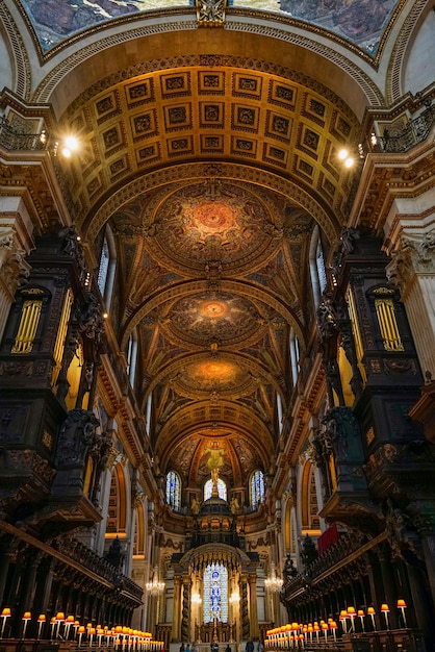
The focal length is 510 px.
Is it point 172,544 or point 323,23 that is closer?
point 323,23

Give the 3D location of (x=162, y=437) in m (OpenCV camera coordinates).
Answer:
(-3.91, 8.01, 36.28)

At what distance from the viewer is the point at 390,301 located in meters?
11.6

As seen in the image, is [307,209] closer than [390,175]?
No

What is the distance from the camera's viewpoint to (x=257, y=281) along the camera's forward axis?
23844 millimetres

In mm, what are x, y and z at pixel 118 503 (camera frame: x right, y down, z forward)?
(-4596, 8205, 23422)

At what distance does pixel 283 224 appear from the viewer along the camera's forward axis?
2119cm

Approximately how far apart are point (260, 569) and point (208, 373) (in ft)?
48.3

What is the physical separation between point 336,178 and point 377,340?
635cm

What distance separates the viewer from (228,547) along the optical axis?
3500cm

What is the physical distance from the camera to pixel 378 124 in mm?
12367

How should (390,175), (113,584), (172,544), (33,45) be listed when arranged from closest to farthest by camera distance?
1. (390,175)
2. (33,45)
3. (113,584)
4. (172,544)

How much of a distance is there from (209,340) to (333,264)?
16.1m

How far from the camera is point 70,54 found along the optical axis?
1351cm

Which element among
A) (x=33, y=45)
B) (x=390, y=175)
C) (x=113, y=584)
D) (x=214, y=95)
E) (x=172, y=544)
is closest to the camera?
(x=390, y=175)

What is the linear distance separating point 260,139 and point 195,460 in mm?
31034

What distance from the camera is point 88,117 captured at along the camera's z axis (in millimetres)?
14680

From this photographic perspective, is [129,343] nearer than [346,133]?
No

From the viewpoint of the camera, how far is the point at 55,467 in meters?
11.0

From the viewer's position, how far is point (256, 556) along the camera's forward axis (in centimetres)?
3512

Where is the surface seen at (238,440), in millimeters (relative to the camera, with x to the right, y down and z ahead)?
(1751, 9351, 41562)

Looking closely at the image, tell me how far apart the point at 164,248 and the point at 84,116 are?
336 inches

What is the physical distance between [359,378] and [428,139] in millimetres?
5392
